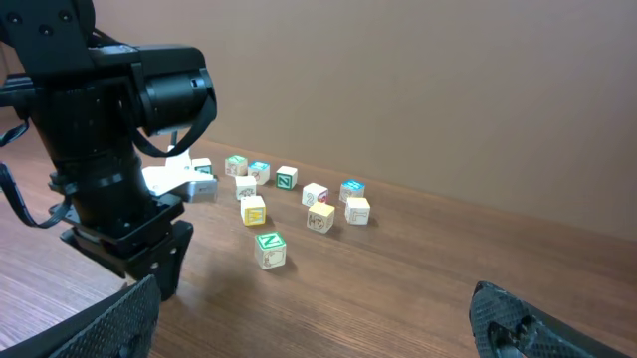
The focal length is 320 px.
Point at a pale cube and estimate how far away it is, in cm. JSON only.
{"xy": [321, 210], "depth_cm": 45.9}
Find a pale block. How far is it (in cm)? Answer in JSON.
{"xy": [271, 245], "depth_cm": 37.3}
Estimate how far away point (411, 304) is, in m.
0.35
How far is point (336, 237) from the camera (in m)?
0.45
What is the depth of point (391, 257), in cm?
42.2
